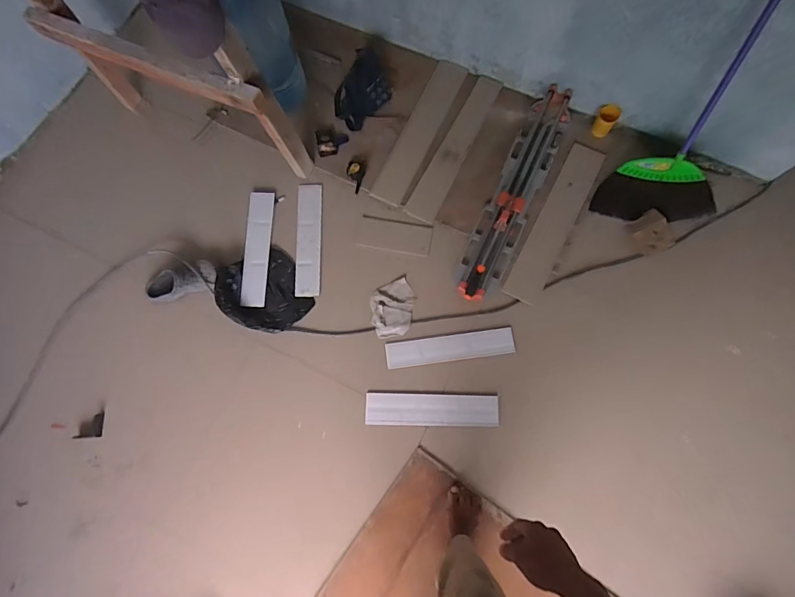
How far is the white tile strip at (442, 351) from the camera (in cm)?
139.3
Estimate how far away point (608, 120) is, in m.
1.43
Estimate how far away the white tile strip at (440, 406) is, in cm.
135.0
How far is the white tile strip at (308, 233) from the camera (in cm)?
147.3
